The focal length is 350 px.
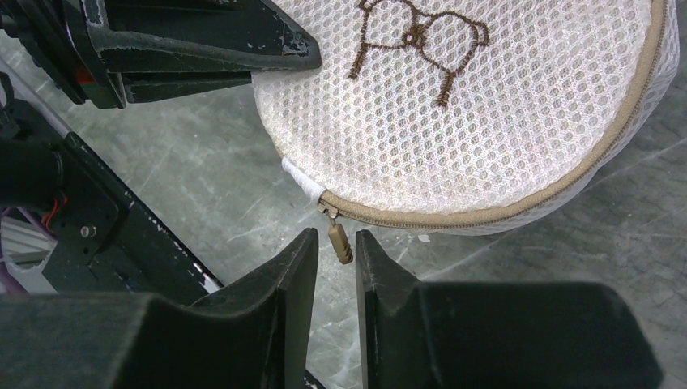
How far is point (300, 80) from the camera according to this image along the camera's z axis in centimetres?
15.0

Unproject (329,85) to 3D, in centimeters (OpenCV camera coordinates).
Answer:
(-0.9, -4.6, 15.1)

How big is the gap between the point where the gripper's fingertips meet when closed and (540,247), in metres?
0.149

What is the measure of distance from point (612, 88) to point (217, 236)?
27.8cm

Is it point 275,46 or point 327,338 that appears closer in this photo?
point 275,46

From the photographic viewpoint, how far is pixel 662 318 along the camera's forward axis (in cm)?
20.3

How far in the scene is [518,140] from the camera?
12.9cm

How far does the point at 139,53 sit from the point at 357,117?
3.15 inches

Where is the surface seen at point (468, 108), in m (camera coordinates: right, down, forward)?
(0.046, -0.033, 0.137)

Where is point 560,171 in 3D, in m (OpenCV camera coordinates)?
(0.073, -0.008, 0.122)

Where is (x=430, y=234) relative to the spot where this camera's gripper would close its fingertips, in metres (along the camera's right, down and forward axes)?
(0.062, 0.010, 0.096)

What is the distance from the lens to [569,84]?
126 millimetres

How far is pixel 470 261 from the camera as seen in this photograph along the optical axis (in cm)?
23.6

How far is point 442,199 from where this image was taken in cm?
13.0

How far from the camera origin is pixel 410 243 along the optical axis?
248 mm

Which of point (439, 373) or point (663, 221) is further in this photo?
point (663, 221)

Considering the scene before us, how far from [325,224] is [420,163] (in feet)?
0.469

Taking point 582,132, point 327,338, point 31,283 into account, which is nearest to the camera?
point 582,132

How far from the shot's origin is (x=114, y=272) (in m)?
0.321

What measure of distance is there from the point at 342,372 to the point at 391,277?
201mm

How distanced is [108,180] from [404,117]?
318 mm

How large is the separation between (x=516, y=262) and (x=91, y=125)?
0.402 metres

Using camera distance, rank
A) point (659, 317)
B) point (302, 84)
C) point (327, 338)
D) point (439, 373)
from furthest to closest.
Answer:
1. point (327, 338)
2. point (659, 317)
3. point (302, 84)
4. point (439, 373)

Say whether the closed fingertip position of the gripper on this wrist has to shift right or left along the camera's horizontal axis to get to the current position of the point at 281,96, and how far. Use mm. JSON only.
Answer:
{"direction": "left", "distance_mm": 23}

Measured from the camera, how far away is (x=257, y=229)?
285 millimetres

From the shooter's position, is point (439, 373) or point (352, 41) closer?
point (439, 373)

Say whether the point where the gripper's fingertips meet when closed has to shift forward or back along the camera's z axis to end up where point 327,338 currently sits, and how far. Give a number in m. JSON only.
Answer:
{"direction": "forward", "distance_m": 0.112}
